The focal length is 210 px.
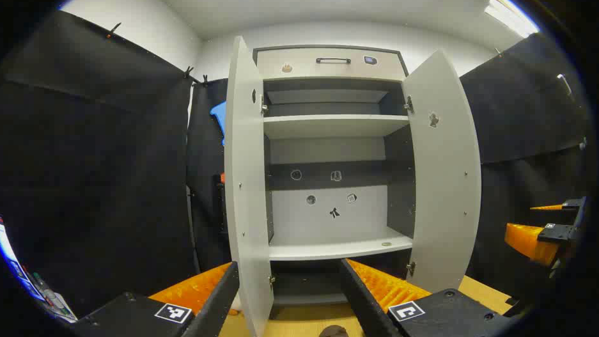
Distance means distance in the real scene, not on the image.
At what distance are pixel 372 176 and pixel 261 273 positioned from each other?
65.0 cm

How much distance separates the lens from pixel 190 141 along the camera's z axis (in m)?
1.09

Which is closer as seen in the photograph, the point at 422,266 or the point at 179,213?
the point at 422,266

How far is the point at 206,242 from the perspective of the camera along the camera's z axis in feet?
3.46

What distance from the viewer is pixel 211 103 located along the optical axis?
1137 mm

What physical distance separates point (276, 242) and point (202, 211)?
61.3 cm

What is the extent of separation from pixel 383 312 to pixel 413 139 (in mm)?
644

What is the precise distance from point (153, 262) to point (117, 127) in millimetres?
738

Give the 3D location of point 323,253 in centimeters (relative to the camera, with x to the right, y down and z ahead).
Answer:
(7.6, 28.9, 56.3)

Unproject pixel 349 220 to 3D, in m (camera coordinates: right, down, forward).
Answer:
(0.218, 0.253, 0.841)

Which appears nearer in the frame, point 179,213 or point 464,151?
point 464,151

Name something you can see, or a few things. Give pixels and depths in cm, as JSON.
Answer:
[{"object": "grey shoe cabinet", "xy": [327, 62], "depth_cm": 59.5}]

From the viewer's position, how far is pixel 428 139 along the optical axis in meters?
0.50

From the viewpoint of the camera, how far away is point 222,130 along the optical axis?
112.2cm

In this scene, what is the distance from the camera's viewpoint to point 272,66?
590 millimetres

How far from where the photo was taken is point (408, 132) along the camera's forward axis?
635 mm

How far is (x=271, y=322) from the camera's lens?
51.2 cm

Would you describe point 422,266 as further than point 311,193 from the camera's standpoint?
No
